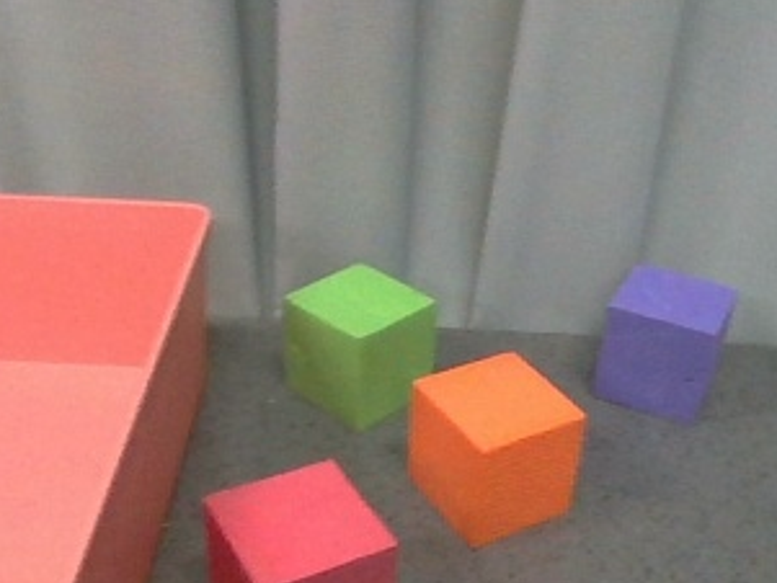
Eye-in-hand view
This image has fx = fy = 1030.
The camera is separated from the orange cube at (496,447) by 18.2 inches.
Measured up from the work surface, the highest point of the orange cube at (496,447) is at 2.5 inches.
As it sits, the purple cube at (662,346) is 2.6 inches tall.
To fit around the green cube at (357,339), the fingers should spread 3.3 inches.
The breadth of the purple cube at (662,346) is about 2.5 inches.
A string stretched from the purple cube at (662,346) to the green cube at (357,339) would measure 6.7 inches.
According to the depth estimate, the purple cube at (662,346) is 22.6 inches from the camera.
